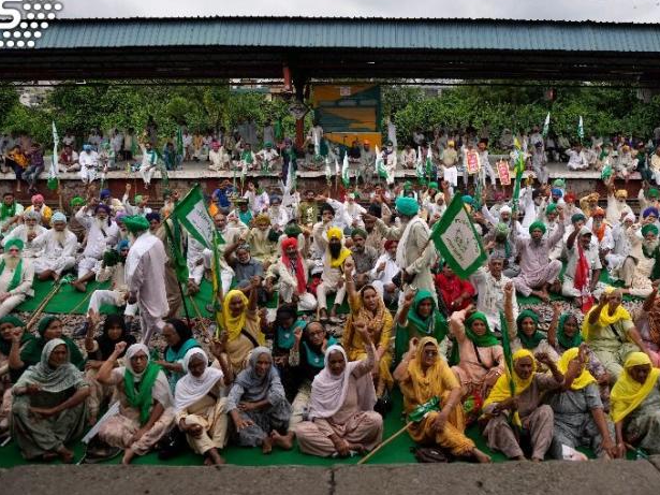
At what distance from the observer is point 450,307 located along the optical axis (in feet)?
19.8

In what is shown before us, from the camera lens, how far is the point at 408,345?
5025mm

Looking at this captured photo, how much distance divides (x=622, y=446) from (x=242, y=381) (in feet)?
9.06

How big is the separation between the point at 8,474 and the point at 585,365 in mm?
3490

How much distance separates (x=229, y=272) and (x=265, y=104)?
18160 millimetres

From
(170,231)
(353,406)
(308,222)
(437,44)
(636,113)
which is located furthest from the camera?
(636,113)

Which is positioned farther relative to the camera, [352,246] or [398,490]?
[352,246]

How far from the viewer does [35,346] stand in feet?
15.3

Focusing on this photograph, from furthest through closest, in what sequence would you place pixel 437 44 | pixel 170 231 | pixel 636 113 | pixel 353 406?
1. pixel 636 113
2. pixel 437 44
3. pixel 170 231
4. pixel 353 406

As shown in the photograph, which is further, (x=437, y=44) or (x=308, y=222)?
(x=437, y=44)

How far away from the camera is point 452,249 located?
464 cm

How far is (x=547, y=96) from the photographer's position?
1662 centimetres

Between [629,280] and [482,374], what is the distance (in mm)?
4210

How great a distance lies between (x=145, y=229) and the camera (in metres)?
5.82

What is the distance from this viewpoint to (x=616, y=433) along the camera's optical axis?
3868mm

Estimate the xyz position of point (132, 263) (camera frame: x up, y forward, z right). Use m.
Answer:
(-0.15, 5.49, -1.85)

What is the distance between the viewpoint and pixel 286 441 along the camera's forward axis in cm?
411

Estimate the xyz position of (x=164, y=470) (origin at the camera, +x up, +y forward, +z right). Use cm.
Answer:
(-98, 257, -72)

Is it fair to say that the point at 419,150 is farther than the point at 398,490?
Yes

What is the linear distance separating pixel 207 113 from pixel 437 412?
20.8m

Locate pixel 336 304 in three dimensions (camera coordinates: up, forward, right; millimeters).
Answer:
(-685, 6840, 88)

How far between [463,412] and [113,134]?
15624 mm

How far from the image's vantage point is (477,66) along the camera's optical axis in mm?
14557
